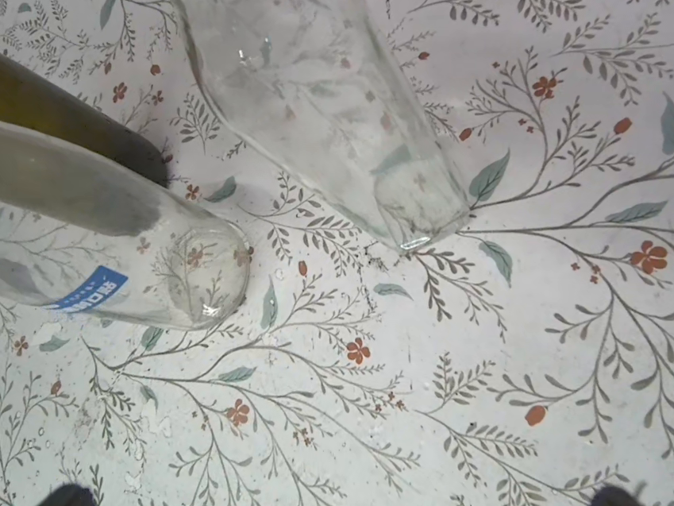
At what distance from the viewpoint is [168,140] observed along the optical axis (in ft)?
1.391

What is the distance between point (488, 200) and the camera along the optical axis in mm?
312

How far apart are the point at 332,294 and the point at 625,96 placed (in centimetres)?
20.1

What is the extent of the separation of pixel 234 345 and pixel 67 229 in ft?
0.505

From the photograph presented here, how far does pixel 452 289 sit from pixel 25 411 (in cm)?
34.4

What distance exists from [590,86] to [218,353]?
0.916 feet

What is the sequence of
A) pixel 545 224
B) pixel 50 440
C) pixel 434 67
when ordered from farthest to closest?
pixel 50 440 → pixel 434 67 → pixel 545 224

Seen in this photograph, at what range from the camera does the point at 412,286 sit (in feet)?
1.054

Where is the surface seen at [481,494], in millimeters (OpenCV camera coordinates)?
(75, 116, 285)

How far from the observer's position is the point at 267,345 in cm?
35.2

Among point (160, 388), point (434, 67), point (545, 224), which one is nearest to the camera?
point (545, 224)

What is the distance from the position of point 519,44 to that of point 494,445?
21.9 cm

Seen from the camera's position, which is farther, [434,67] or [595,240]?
[434,67]

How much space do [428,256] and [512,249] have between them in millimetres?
49

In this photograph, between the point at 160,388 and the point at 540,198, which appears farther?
the point at 160,388

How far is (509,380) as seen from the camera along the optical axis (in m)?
0.289

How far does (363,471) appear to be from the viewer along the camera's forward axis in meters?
0.312

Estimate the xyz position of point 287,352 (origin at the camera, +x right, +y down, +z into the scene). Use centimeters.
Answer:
(-3.1, 5.7, 34.5)

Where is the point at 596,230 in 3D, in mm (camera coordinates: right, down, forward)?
(140, -12, 286)

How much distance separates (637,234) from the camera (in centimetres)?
27.8

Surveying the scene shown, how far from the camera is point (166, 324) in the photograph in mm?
349

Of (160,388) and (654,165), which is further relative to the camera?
(160,388)

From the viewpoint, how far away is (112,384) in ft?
1.300
